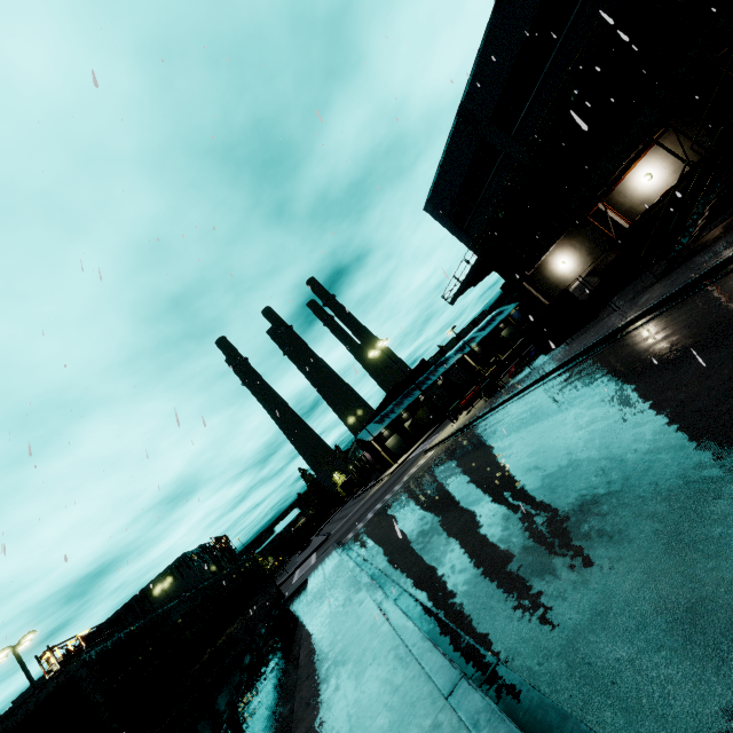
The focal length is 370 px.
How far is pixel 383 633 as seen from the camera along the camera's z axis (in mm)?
7148

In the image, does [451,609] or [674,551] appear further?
[451,609]

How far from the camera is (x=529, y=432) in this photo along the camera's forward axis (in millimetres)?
11836

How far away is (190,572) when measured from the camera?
71.4 metres

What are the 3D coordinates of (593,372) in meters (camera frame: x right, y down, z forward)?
(7.18, 0.20, 11.58)

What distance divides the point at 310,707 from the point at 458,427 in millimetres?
21799

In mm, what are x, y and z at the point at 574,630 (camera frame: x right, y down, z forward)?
(2230, 2832, 3932)

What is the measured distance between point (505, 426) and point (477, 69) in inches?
832

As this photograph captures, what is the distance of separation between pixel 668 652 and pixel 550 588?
6.22ft

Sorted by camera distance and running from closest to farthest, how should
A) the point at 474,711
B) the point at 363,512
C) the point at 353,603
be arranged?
the point at 474,711 → the point at 353,603 → the point at 363,512

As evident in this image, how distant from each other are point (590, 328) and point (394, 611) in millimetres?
16474

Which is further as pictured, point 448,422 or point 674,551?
point 448,422

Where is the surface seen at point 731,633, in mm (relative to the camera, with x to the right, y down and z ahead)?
(2735, 2005, 2748)

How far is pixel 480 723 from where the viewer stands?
3.50 m

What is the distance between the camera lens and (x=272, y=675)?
13.5m

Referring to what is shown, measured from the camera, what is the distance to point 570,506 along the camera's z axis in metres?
6.06

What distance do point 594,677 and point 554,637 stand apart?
2.54ft

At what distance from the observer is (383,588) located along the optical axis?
10359mm

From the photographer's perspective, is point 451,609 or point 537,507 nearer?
point 451,609

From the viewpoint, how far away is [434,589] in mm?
7691

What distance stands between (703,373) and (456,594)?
226 inches

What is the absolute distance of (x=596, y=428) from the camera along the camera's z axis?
25.7 feet

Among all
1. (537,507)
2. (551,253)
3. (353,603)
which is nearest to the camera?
(537,507)
